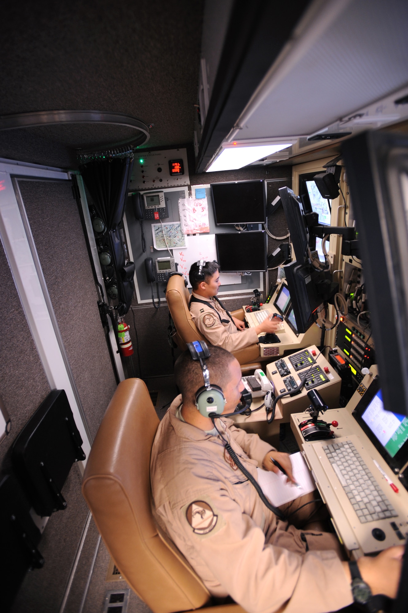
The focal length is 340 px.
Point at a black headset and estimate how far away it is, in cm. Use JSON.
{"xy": [211, 391], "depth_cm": 110.5}
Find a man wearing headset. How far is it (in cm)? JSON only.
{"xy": [217, 313], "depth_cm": 227.7}
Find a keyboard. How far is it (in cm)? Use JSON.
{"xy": [358, 483], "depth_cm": 114.5}
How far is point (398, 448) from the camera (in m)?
1.134
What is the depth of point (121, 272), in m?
2.284
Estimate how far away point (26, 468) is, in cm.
114.8
